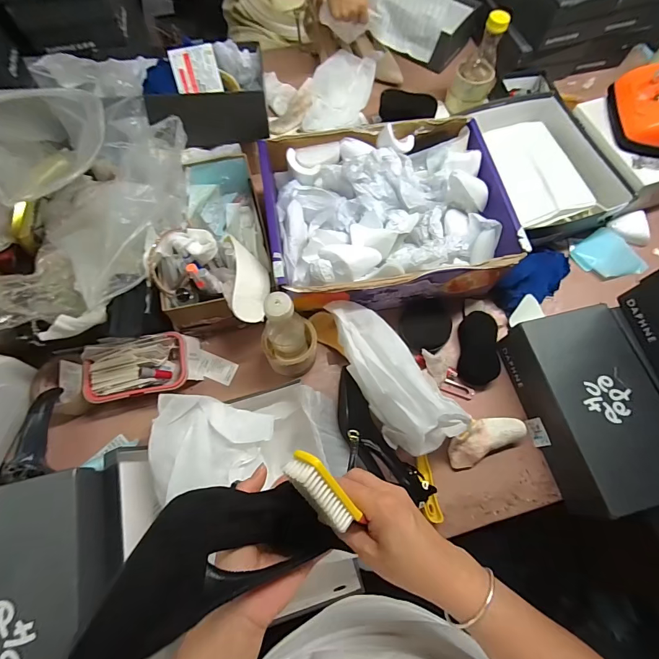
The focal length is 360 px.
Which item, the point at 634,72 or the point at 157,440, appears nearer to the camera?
the point at 157,440

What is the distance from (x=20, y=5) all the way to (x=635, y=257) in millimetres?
1163

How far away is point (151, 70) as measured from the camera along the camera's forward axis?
65.0cm

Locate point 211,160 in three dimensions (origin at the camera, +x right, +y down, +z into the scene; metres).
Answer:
(-0.223, -0.318, 0.690)

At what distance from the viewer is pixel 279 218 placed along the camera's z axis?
62.9 centimetres

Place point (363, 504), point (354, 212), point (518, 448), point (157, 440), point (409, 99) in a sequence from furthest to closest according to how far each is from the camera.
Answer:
point (409, 99) > point (354, 212) > point (518, 448) > point (157, 440) > point (363, 504)

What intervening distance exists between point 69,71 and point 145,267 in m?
0.291

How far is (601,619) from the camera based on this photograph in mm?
1074

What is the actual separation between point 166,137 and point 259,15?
0.703 m

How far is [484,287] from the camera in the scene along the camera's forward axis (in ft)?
2.173

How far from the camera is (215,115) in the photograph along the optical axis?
64.0cm

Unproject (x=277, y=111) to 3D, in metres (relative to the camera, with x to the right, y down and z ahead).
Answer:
(-0.125, -0.513, 0.871)

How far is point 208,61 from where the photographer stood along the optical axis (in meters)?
0.646

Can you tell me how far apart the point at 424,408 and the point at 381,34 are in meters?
0.806

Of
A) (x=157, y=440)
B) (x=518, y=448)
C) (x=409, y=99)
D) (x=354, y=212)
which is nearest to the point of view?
(x=157, y=440)

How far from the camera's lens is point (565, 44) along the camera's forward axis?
0.829m

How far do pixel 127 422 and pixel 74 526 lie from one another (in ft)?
0.839

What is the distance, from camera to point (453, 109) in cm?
86.1

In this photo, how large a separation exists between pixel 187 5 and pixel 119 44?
1.816 metres

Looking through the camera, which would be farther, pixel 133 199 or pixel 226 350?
pixel 226 350

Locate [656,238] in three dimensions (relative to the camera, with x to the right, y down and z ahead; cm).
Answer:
(65.2, -18.0, 74.5)

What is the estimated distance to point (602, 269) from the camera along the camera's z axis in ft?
2.393

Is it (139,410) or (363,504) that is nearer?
(363,504)
